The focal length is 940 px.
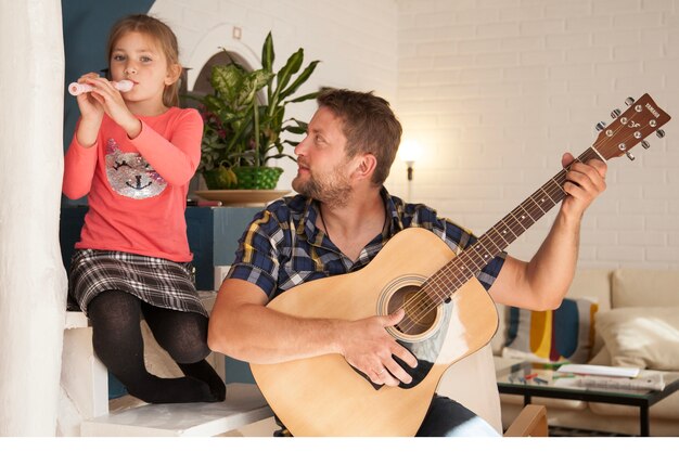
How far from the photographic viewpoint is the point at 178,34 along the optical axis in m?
4.21

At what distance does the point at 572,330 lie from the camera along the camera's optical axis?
16.8 ft

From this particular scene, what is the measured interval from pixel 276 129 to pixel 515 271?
1358mm

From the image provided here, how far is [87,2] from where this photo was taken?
10.5ft

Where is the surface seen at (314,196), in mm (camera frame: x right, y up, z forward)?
(-58, 67, 2129)

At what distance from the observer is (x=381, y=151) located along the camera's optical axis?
7.22ft

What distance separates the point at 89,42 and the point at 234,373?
1.22 meters

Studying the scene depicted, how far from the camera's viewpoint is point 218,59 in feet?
17.3

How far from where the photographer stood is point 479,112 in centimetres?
618

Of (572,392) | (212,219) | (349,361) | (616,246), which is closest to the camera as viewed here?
(349,361)

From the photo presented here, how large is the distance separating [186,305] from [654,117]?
1.08 meters

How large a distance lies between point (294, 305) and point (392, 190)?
4.55 m

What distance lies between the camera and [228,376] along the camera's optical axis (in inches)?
117

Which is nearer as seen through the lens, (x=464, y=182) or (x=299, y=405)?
(x=299, y=405)

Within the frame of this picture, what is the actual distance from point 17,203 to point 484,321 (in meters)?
0.97

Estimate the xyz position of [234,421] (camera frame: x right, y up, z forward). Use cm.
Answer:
(-23, -43, 204)

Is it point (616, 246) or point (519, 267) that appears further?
point (616, 246)

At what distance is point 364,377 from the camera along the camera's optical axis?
6.31 feet

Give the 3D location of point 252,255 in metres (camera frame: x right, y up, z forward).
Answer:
(-0.19, -0.06, 2.04)

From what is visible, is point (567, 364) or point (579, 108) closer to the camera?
point (567, 364)

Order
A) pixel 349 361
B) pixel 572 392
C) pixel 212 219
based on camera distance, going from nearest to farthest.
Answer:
1. pixel 349 361
2. pixel 212 219
3. pixel 572 392

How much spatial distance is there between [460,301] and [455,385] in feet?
0.84

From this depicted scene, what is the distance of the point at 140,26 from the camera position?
216cm
